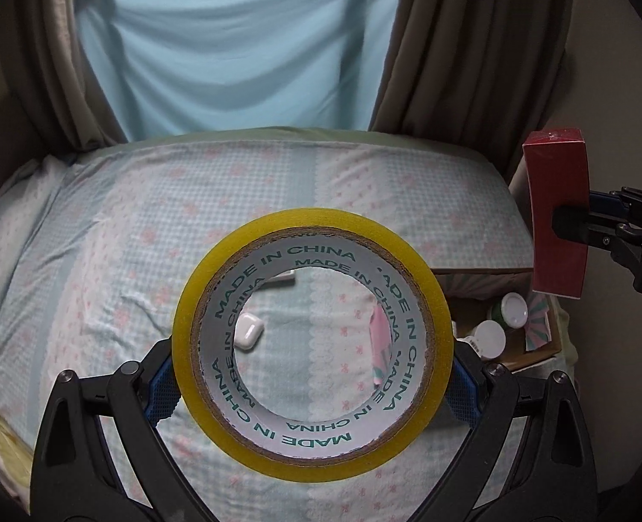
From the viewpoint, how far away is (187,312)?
0.079 m

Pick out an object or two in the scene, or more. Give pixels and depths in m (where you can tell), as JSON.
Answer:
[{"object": "cardboard box", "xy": [543, 351]}, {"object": "yellow tape roll", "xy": [228, 398], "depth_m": 0.084}, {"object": "white earbud case", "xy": [248, 331], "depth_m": 0.400}]

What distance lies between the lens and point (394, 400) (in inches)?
3.40

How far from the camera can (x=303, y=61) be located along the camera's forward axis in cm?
71.1

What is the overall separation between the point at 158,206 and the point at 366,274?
615 mm

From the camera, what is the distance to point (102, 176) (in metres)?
0.590

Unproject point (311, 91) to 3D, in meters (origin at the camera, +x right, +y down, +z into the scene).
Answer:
(-0.030, -0.611, 0.817)

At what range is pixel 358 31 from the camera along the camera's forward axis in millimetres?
614

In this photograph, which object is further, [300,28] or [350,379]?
[300,28]

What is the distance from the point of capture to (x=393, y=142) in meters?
0.696

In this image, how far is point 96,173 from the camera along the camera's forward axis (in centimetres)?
59.7

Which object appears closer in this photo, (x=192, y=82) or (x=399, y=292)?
(x=399, y=292)

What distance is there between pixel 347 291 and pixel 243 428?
392 mm

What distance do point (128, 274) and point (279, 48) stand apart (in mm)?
820

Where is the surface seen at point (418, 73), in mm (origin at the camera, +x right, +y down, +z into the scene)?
(290, -534, 585)

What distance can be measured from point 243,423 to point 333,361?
1.104 feet

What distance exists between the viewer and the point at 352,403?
14.19 inches

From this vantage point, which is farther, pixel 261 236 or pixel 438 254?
pixel 438 254
